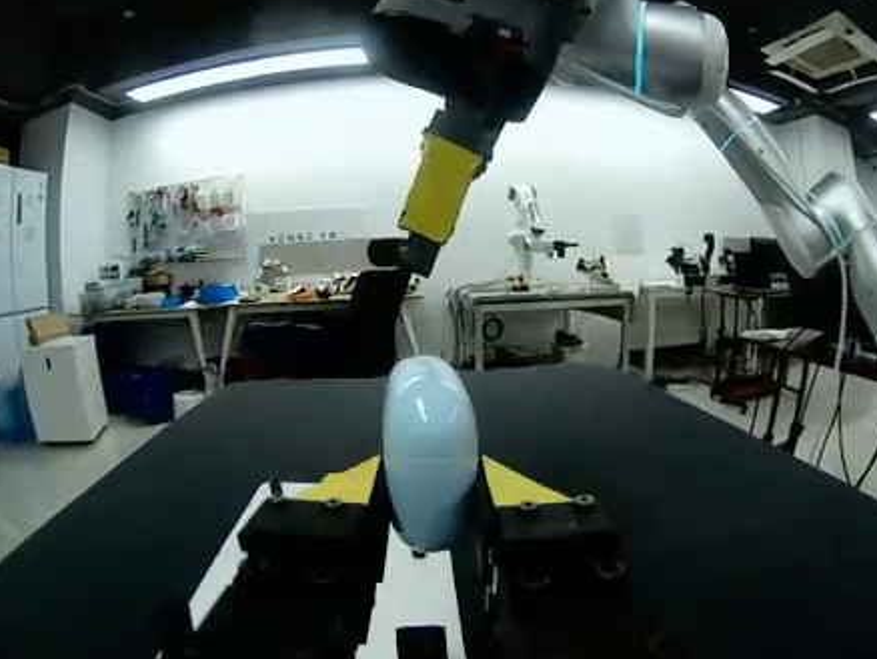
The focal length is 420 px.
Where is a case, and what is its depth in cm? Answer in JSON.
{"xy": [431, 449], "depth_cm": 9.0}
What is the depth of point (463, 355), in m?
2.77
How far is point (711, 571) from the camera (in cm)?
18.8
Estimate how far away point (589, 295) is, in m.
2.30
